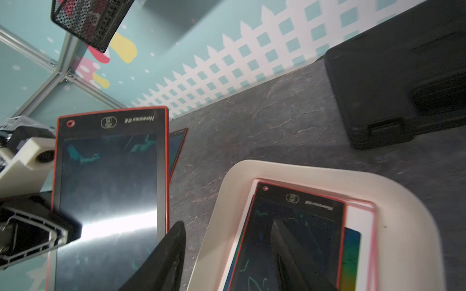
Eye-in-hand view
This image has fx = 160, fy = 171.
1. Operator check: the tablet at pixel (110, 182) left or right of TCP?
Left
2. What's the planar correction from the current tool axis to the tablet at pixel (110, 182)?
13.9 cm to the left; 3.7 cm down
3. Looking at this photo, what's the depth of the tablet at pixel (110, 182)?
19.0 cm
